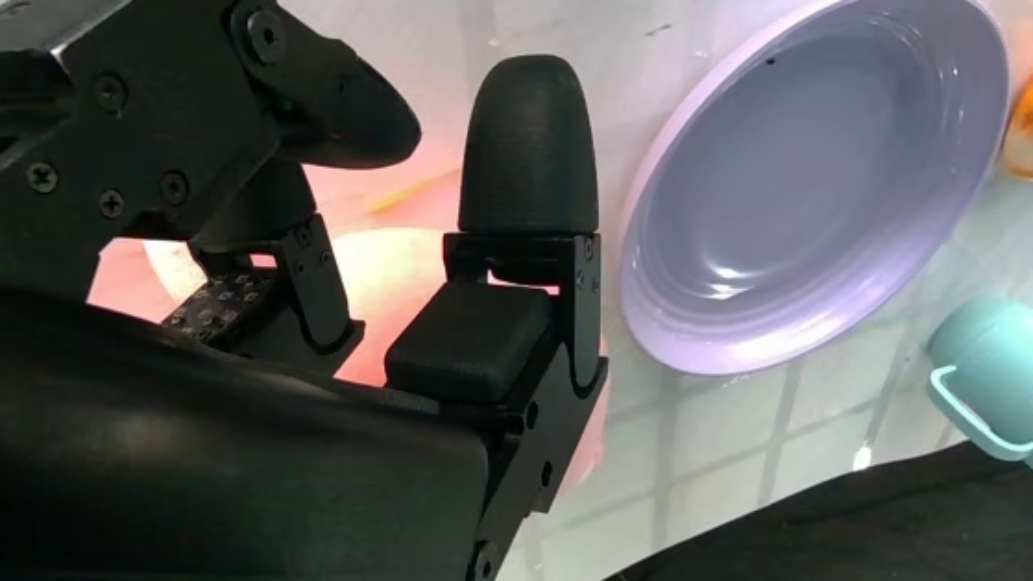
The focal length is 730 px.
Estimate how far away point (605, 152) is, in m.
0.30
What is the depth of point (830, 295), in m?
0.38
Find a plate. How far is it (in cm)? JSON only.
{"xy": [828, 163], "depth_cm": 33.6}
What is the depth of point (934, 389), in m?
0.45
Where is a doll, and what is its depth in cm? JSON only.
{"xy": [400, 222], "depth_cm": 28.3}
